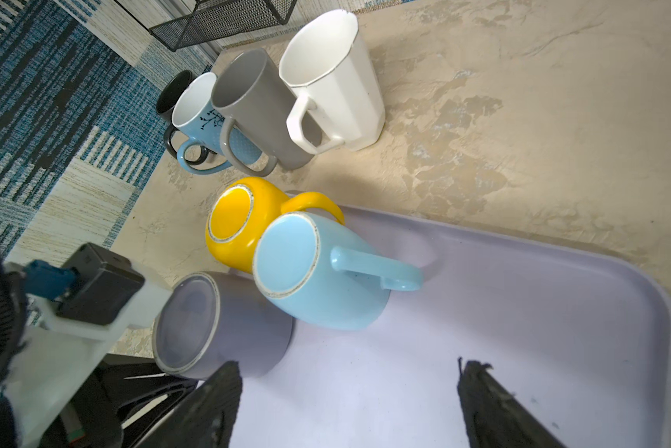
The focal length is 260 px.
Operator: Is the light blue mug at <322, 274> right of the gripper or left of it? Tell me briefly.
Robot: Left, I think.
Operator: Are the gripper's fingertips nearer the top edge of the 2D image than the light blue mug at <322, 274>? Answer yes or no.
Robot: No.
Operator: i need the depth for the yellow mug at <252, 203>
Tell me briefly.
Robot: Approximately 220 millimetres.
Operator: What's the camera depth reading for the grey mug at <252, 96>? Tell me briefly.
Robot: Depth: 266 millimetres.
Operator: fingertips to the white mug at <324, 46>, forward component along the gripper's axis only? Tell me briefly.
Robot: The white mug at <324, 46>: 259 millimetres.
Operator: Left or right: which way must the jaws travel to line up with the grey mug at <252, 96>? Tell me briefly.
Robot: Left!
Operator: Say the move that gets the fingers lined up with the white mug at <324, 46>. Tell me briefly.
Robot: 23 millimetres left and 124 millimetres up, roughly.
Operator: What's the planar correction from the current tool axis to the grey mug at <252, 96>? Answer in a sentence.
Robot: Go 96 millimetres left and 81 millimetres up.
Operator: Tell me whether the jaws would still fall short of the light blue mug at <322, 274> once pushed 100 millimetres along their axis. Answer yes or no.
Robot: no
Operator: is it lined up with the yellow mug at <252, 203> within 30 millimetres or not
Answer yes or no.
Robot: no
